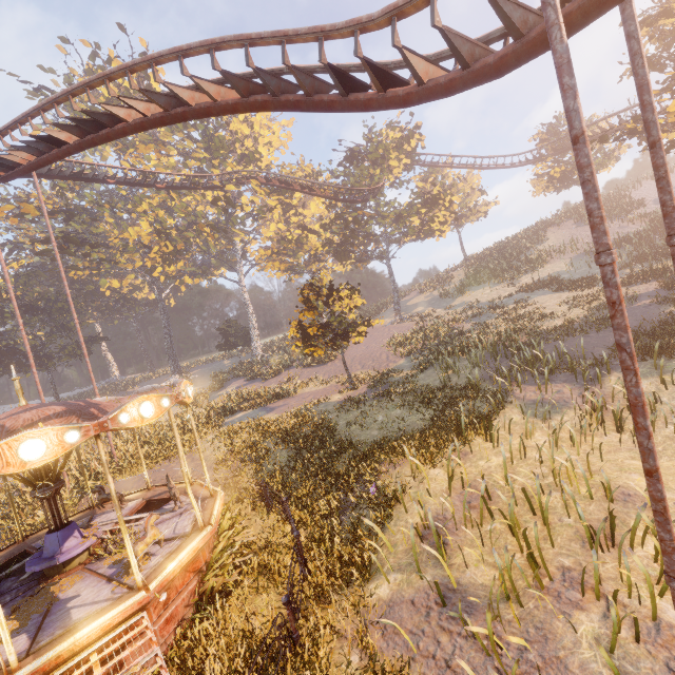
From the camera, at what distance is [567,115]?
3.88m

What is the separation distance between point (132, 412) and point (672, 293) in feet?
79.4

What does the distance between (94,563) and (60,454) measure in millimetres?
4543

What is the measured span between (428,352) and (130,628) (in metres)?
19.3

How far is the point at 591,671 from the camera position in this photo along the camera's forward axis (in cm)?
457

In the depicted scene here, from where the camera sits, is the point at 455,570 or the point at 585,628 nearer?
the point at 585,628

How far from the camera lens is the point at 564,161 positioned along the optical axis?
36.5 meters

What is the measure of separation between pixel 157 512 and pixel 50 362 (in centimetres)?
3999

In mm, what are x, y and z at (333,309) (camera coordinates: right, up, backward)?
(-223, 1687, -20375)

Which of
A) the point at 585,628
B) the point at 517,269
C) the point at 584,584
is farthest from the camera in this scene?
the point at 517,269

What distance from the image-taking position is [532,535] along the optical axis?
709 centimetres

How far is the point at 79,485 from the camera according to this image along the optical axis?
55.0 ft

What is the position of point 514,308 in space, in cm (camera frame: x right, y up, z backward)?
(1345, 221, -2570)

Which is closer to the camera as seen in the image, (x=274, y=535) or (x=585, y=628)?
(x=585, y=628)

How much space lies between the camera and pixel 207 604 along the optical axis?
27.0 ft

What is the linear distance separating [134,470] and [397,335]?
67.3ft

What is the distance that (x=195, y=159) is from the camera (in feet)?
123

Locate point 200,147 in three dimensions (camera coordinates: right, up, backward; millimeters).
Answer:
(-15833, 22069, -39125)

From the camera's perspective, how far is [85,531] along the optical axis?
30.9ft

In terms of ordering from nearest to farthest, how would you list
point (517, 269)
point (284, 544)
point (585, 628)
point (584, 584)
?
1. point (585, 628)
2. point (584, 584)
3. point (284, 544)
4. point (517, 269)

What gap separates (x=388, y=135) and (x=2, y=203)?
5965 centimetres

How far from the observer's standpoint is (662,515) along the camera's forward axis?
4012mm

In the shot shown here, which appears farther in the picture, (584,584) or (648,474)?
(584,584)
